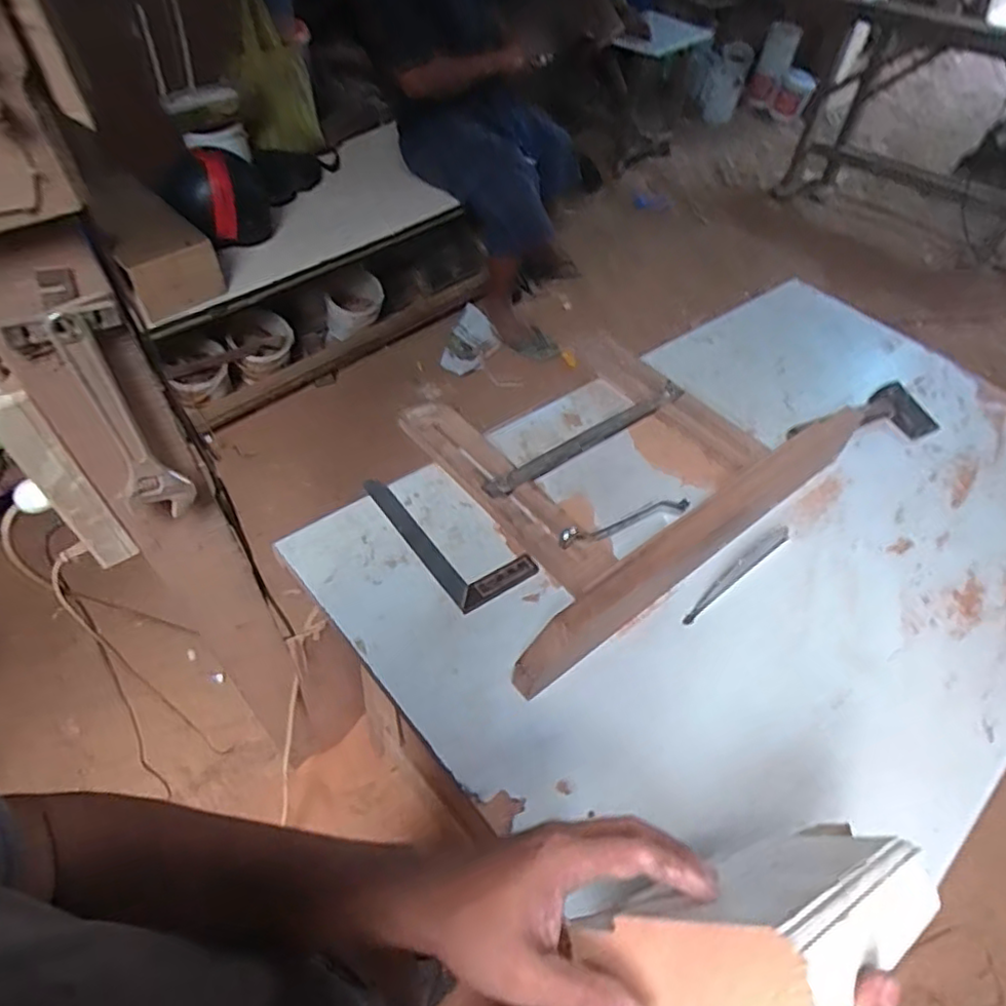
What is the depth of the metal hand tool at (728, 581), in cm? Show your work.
Edge pixels: (683, 618), (788, 528)
True size parallel to the image plane ≈ 17.9 cm
Apparent size = √((788 - 683)² + (618 - 528)²) = 138 px
Focal length ≈ 650 px
Depth = focal length · true size / apparent size = 650 · 17.9 / 138 = 84.3 cm
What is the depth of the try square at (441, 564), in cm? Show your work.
Edge pixels: (363, 486), (537, 573)
True size parallel to the image plane ≈ 25.7 cm
Apparent size = √((537 - 363)² + (573 - 486)²) = 195 px
Depth = focal length · true size / apparent size = 650 · 25.7 / 195 = 85.7 cm
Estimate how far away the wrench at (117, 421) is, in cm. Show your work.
Edge pixels: (52, 313), (177, 518)
True size parallel to the image plane ≈ 22.2 cm
Apparent size = √((177 - 52)² + (518 - 313)²) = 240 px
Depth = focal length · true size / apparent size = 650 · 22.2 / 240 = 60.1 cm
